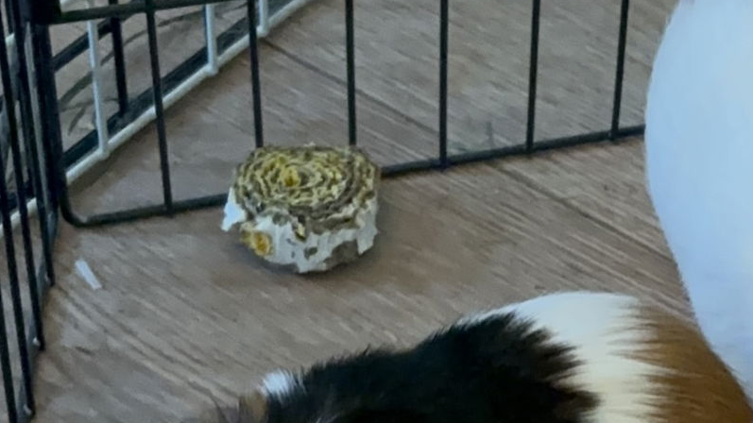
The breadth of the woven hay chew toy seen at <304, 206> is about 5 cm.
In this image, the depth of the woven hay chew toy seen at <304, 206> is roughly 91 cm.
